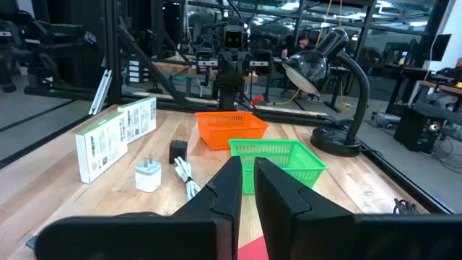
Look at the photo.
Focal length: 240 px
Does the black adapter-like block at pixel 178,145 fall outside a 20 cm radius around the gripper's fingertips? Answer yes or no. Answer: Yes.
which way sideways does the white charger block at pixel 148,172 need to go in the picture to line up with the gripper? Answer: Right.
